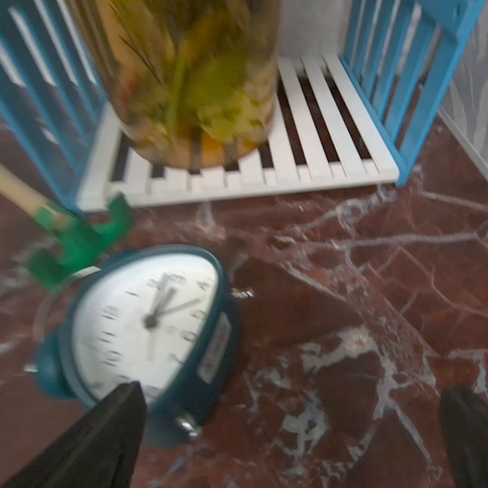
### Need the left-right offset of the alarm at [143, 327] wrt the fingertips. Give it in mm.
Something like 80 millimetres left.

### Along the gripper's axis, how far is the alarm at [143, 327] ahead of the jaws? Give it in mm.
About 63 millimetres.

